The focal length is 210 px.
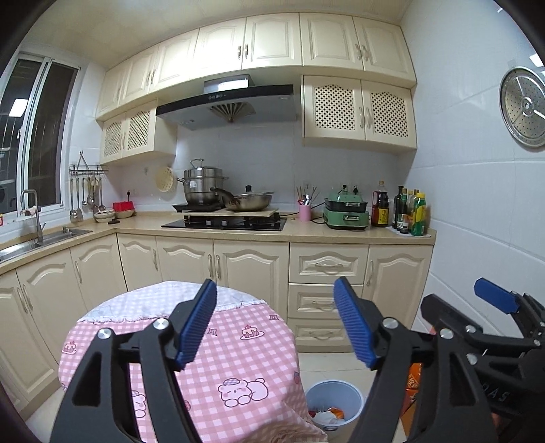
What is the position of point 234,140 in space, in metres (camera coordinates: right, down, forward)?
(-0.312, -0.686, 1.531)

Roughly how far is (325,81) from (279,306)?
1.384m

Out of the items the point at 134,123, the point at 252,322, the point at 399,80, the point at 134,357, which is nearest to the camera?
the point at 134,357

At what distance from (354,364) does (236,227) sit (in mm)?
1115

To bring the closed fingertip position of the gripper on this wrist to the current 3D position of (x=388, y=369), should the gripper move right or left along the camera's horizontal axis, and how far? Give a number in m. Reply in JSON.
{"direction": "right", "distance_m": 0.041}

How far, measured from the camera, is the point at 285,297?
43.08 inches

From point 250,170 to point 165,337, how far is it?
61.61 inches

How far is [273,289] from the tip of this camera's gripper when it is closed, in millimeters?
1008

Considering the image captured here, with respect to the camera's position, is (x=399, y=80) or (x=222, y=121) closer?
(x=399, y=80)

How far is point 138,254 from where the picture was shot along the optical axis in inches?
47.09

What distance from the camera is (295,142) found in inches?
57.92

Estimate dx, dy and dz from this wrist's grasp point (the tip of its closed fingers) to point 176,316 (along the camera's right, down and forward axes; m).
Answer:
(-0.046, 0.007, -0.046)

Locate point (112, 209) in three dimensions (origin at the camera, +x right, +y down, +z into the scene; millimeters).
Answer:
(-1563, -175, 1575)

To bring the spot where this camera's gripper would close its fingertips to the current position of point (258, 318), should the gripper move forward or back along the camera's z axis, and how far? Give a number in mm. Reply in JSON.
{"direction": "forward", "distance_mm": 356}

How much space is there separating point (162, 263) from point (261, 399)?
1.150 metres

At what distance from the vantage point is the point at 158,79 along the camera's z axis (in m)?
1.092

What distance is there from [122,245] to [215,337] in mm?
1248

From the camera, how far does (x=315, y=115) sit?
1.123 meters

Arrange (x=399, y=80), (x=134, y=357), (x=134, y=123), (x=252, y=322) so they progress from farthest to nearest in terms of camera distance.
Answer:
1. (x=134, y=123)
2. (x=399, y=80)
3. (x=252, y=322)
4. (x=134, y=357)

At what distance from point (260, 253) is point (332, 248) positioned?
364 mm

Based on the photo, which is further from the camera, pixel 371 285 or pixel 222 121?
pixel 222 121

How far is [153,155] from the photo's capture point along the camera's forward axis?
4.870 ft

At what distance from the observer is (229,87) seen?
1.090 metres

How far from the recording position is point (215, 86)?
109.8 cm

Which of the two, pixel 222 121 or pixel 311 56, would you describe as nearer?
pixel 311 56

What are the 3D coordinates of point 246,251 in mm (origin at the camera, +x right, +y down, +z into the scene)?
(-145, 121, 1073)

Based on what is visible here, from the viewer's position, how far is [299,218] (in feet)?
4.680
